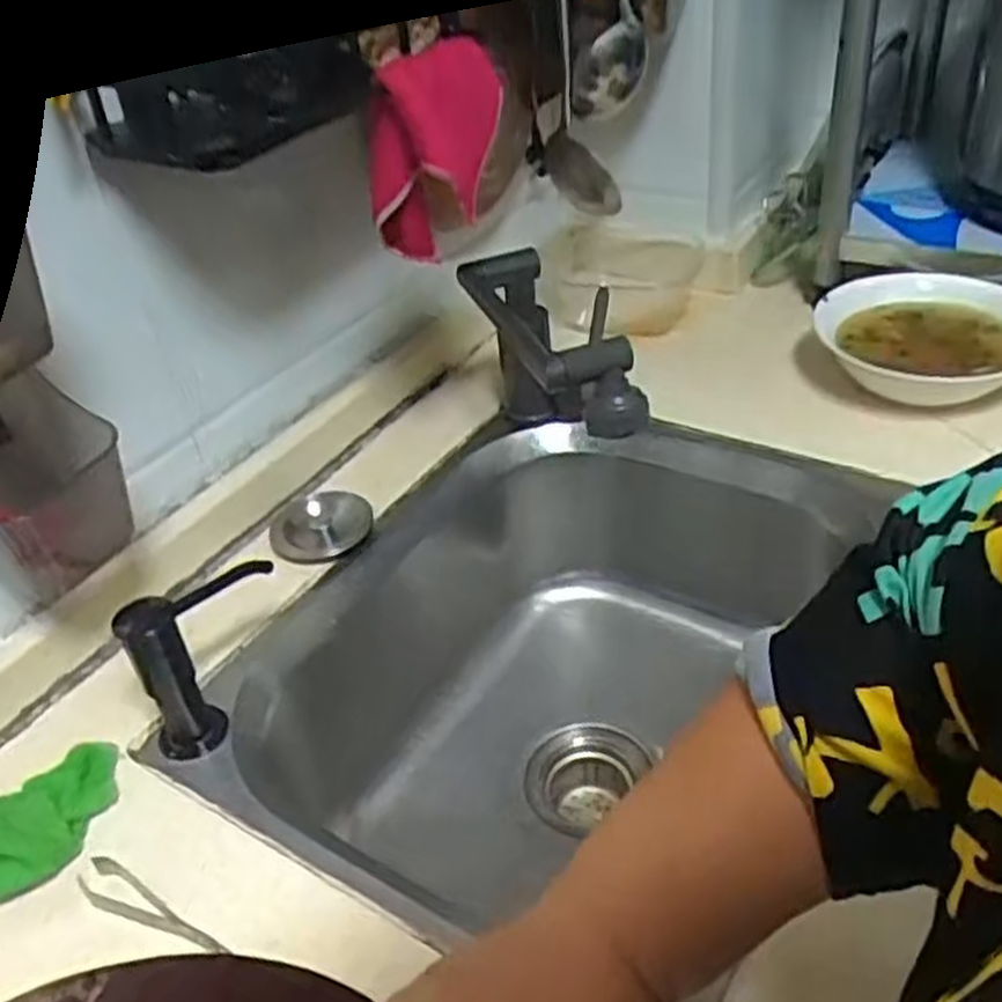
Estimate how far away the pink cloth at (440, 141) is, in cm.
63.9
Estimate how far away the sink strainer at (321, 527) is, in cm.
79.1
